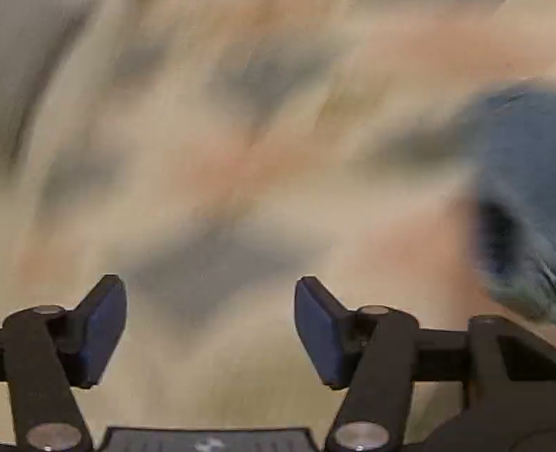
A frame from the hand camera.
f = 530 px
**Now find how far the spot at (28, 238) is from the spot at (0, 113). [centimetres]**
19.8 cm

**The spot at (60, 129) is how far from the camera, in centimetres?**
77.9 cm

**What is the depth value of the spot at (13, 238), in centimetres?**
66.3 cm

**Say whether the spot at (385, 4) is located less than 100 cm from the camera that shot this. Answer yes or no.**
yes

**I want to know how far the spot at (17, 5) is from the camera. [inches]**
31.1 in

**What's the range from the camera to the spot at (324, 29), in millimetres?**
632 mm

